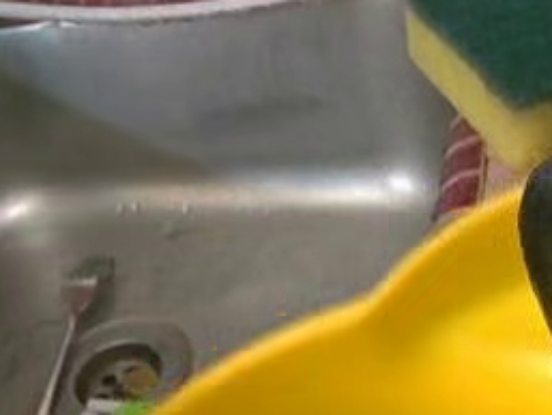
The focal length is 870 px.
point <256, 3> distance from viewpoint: 46.7cm.
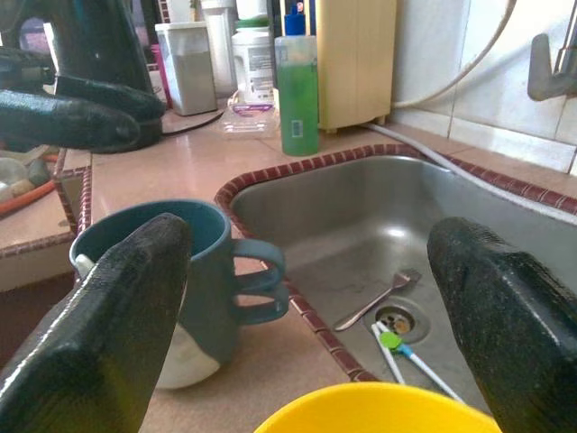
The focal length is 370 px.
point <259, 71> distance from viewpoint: 83.6cm.
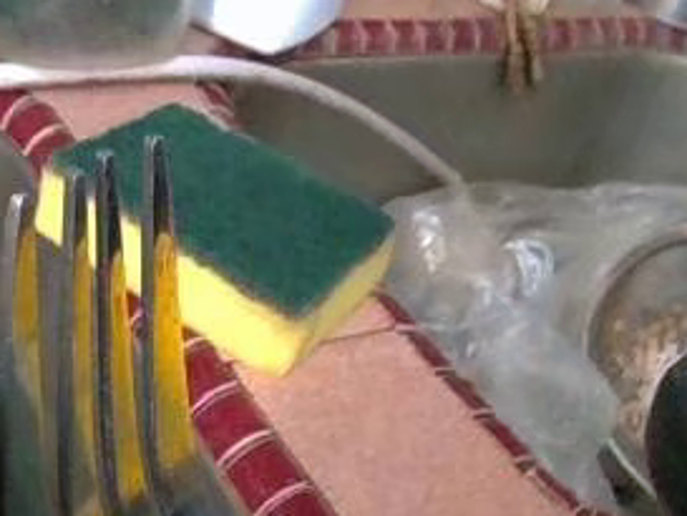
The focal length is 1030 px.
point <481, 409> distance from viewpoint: 31.7cm.
